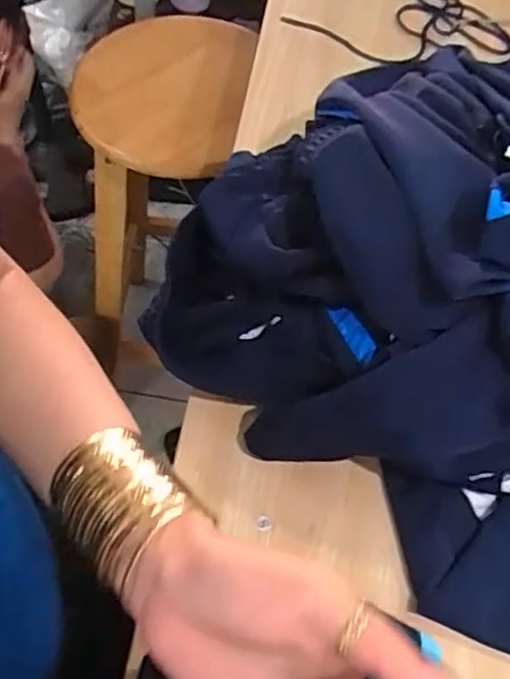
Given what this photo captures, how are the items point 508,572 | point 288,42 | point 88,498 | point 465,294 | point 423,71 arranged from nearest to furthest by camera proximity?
point 88,498 → point 465,294 → point 508,572 → point 423,71 → point 288,42

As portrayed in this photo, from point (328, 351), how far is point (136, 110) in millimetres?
496

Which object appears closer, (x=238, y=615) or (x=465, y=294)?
(x=238, y=615)

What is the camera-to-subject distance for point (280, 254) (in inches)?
18.37

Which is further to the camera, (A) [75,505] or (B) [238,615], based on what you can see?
(A) [75,505]

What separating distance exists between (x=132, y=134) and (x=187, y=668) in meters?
0.65

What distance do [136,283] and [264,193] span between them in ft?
3.56

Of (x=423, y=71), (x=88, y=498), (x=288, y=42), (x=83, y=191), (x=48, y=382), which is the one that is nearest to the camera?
(x=88, y=498)

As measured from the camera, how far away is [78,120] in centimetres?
83.1

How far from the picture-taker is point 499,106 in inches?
19.32

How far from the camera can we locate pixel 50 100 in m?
1.57

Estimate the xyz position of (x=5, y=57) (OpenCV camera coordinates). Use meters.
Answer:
(-0.320, -0.362, 0.852)

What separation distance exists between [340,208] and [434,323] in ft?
0.32

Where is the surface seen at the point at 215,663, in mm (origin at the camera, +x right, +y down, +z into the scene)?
(-15, 124, 261)

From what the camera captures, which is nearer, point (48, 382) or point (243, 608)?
point (243, 608)

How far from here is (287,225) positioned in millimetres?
482

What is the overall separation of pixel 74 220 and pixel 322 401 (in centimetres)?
131.4

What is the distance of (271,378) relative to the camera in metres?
0.48

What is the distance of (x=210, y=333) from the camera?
0.51 metres

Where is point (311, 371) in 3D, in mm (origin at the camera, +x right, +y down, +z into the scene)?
(39, 22, 460)

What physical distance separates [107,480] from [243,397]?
194 mm

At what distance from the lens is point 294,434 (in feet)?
1.53

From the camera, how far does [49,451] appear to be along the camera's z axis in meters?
0.33
